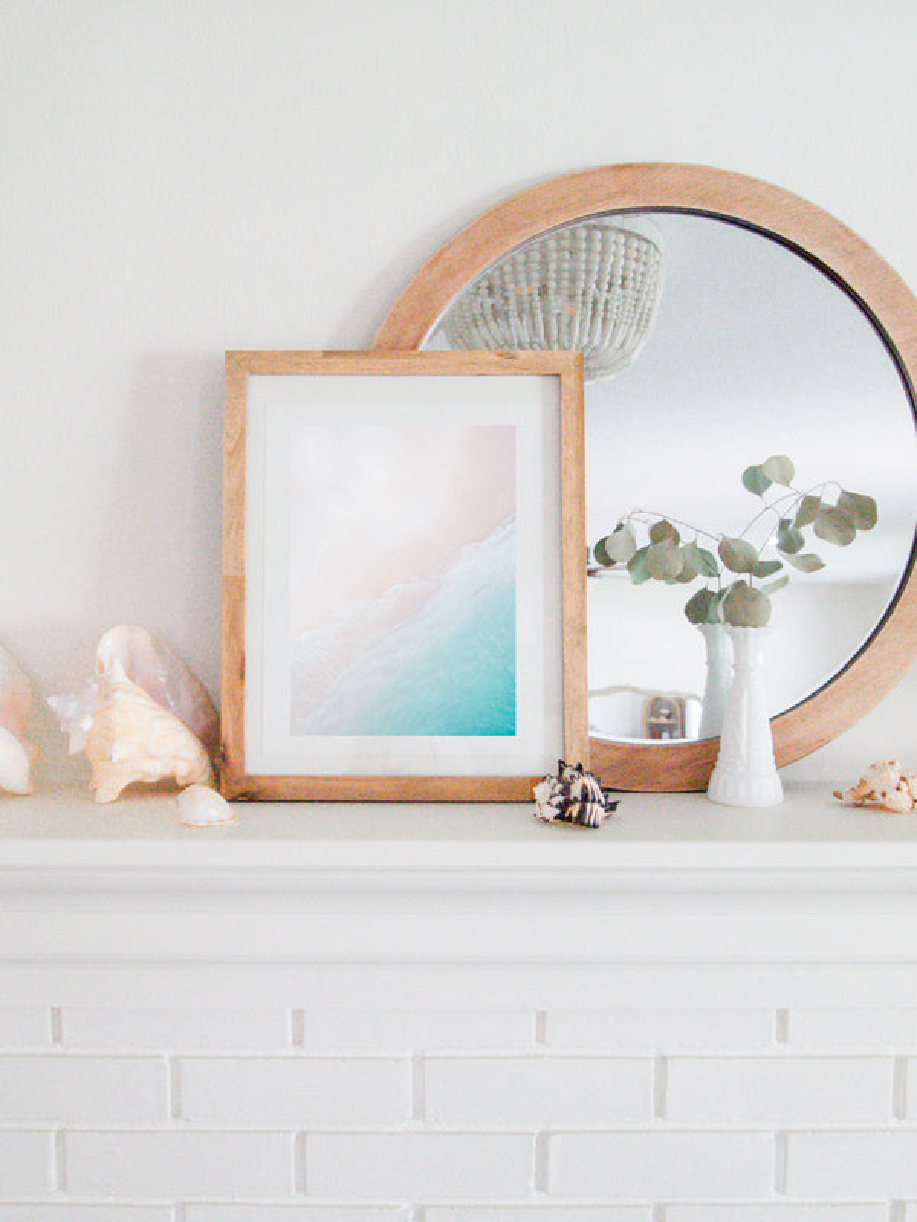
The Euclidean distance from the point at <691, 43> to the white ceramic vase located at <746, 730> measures 63.1 cm.
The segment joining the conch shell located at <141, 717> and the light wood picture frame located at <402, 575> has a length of 25.1 cm.
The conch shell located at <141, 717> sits 96.4 cm from the camera.
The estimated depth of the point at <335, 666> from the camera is 100.2 cm.
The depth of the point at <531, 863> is 88.8 cm.
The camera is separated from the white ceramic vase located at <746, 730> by 98.6 cm.
